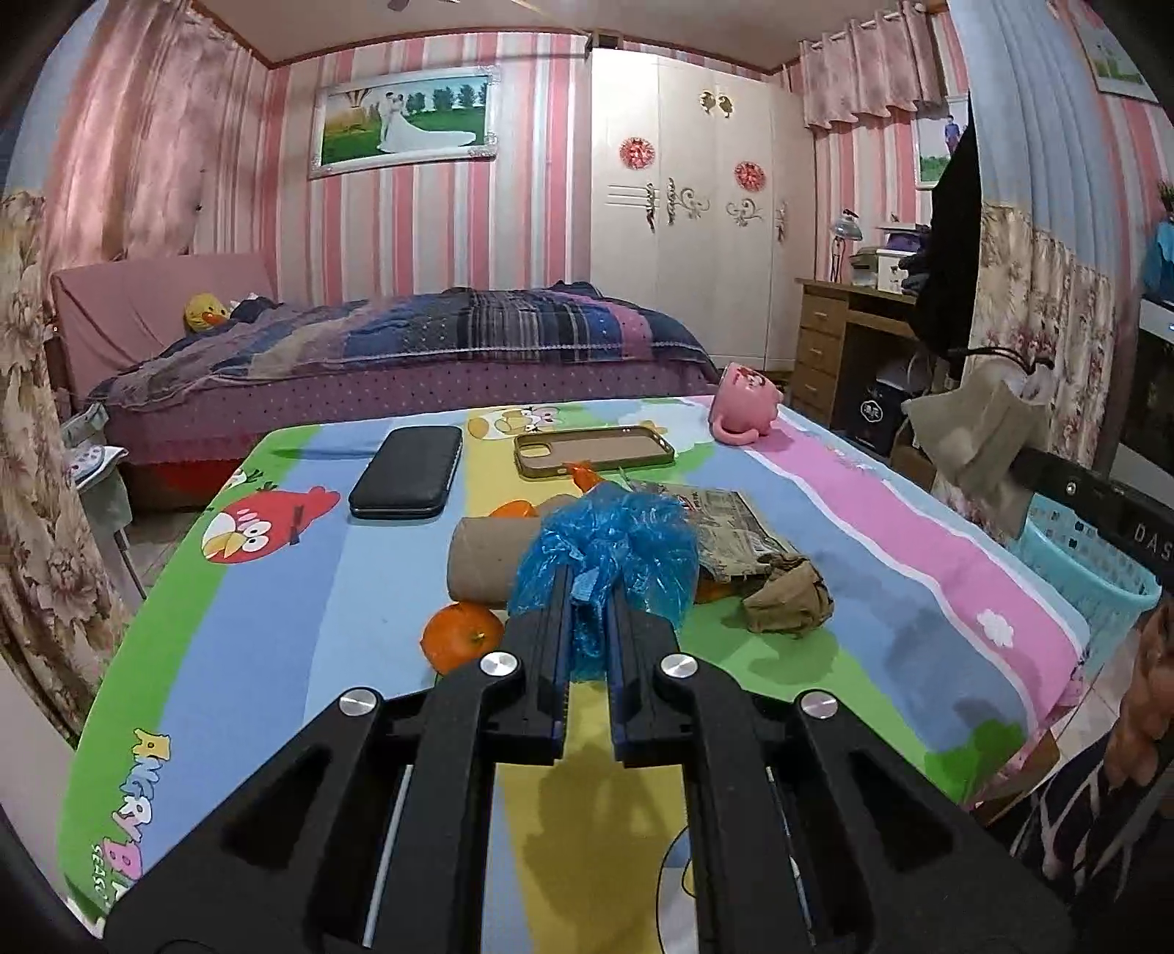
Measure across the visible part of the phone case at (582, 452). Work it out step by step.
True size ≈ 15.7 cm
Edges: (514, 457), (671, 446)
Size in pixels = √((671 - 514)² + (457 - 446)²) = 157 px
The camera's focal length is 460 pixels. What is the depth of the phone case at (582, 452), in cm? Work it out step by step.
Depth = focal length × true size / size in pixels = 460 × 15.7 / 157 = 46.0 cm
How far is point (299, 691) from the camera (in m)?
0.18
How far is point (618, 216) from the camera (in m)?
2.31
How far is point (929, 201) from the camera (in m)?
1.58
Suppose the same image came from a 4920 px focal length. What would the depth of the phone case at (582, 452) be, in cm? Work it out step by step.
Depth = focal length × true size / size in pixels = 4920 × 15.7 / 157 = 492.0 cm
